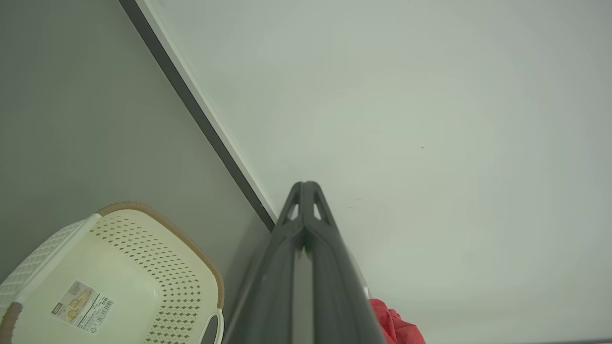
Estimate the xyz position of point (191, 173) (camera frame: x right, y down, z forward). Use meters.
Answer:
(-0.321, 0.005, 0.667)

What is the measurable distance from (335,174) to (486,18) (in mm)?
492

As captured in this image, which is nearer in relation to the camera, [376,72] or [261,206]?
[376,72]

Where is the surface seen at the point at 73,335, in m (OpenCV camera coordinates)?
(-0.368, 0.259, 0.339)

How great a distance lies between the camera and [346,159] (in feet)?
2.280

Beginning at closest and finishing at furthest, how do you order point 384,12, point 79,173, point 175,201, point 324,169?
point 79,173
point 384,12
point 175,201
point 324,169

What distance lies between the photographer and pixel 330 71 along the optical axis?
571mm

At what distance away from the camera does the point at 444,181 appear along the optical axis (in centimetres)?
70.3

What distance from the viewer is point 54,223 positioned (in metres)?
0.363

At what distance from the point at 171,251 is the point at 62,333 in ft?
0.631

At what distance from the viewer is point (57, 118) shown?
0.398m

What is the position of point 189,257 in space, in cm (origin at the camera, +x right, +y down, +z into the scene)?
(-21.4, 15.8, 43.1)

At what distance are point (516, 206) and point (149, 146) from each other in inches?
40.72

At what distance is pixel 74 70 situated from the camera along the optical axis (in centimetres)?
43.8

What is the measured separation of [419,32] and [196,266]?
0.660 metres

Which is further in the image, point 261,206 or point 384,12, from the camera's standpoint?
point 261,206

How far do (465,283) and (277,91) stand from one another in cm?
103.0

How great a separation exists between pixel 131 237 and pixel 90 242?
0.219ft

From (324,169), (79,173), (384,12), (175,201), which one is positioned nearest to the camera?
(79,173)

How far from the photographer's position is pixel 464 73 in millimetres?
544

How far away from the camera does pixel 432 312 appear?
1.091 metres

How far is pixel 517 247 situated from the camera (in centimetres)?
78.6
